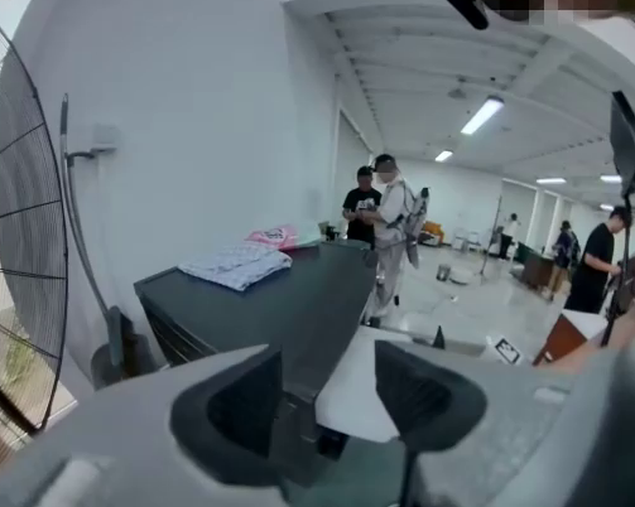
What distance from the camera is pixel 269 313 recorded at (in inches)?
12.75

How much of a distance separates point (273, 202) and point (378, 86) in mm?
2338

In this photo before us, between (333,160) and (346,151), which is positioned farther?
(346,151)

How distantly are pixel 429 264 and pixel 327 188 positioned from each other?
2.998 metres

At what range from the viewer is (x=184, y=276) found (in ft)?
1.348

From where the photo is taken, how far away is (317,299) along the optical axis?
0.376 meters

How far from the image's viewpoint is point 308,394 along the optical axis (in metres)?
0.189

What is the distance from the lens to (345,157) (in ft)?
9.086

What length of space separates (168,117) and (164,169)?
0.194 metres

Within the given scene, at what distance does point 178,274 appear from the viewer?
418mm

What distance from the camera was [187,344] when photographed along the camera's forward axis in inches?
10.90

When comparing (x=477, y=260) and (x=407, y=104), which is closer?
(x=407, y=104)

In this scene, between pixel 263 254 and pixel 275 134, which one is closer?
pixel 263 254

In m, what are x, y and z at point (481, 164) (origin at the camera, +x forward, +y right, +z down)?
(3.888, 4.457, -2.404)

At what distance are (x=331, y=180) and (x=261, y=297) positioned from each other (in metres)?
1.877

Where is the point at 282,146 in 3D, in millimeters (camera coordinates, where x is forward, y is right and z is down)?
(1141, -235, -702)

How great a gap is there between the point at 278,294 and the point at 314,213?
1529mm

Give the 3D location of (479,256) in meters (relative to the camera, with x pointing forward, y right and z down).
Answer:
(4.419, 4.568, 0.118)

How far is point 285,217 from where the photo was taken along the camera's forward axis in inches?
54.16

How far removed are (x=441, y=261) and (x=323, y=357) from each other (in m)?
4.586

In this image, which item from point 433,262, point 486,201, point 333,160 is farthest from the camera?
point 486,201

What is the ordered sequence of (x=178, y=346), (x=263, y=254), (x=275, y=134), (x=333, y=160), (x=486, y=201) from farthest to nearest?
(x=486, y=201), (x=333, y=160), (x=275, y=134), (x=263, y=254), (x=178, y=346)

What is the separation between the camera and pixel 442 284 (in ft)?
9.375
